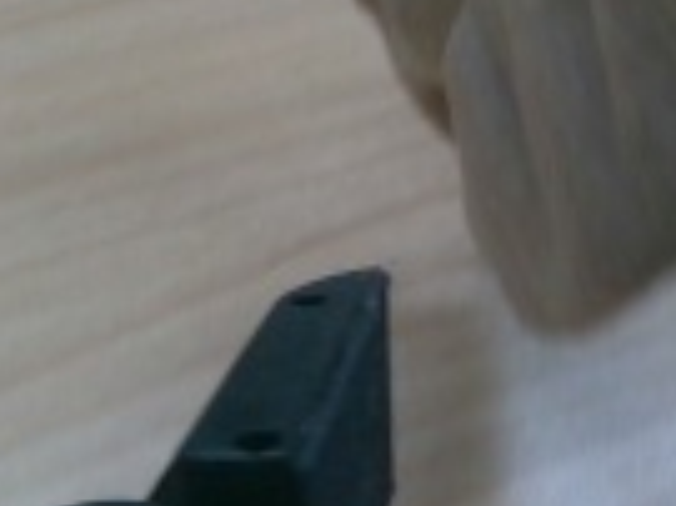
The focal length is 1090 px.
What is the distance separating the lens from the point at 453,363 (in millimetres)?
164

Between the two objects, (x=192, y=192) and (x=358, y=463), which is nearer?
(x=358, y=463)

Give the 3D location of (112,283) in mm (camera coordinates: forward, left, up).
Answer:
(174, 33, -5)

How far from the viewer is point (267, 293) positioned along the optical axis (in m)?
0.173

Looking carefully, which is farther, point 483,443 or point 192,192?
point 192,192

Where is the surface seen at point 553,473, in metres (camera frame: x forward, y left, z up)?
(0.151, -0.031, -0.031)

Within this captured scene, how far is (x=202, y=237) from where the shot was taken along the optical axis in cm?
18.1

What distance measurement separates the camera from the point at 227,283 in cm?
17.4

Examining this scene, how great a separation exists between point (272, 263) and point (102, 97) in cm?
5.0

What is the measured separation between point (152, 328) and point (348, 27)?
0.082 m

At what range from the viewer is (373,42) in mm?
217

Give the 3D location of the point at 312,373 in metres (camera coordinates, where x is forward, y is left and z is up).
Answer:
(0.085, 0.002, -0.009)

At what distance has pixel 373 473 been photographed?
0.097 meters

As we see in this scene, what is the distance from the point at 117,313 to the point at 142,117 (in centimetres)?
4.5

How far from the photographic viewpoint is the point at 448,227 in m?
0.183

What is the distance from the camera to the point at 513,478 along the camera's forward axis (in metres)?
0.150

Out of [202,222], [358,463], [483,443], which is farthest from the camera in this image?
[202,222]

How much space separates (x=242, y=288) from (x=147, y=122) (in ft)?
0.138

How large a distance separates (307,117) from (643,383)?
79 mm

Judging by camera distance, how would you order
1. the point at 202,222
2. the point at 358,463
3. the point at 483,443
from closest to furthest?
the point at 358,463
the point at 483,443
the point at 202,222

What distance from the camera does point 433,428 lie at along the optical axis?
156mm

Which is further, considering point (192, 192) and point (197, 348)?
point (192, 192)

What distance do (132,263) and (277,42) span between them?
6.1cm
